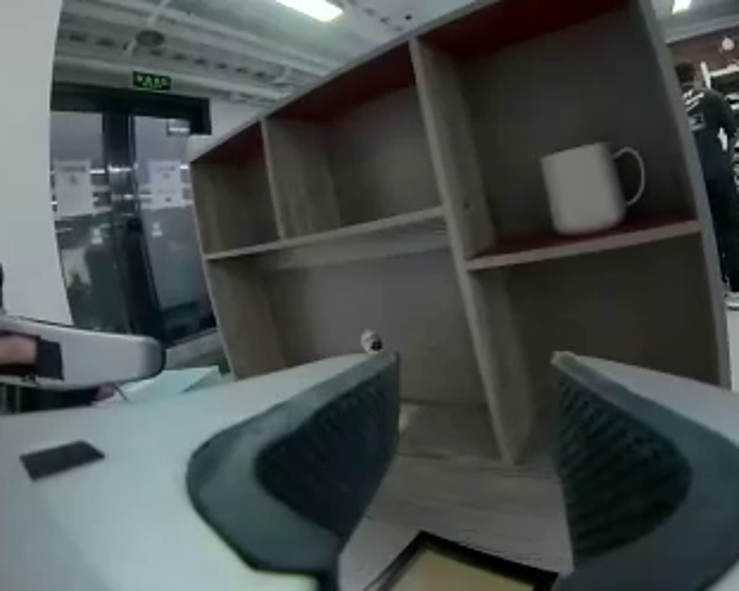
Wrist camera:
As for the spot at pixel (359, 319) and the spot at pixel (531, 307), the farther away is the spot at pixel (359, 319).
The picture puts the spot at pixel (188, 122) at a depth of 339.8 cm.
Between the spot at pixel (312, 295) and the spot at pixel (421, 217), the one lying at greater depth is the spot at pixel (312, 295).
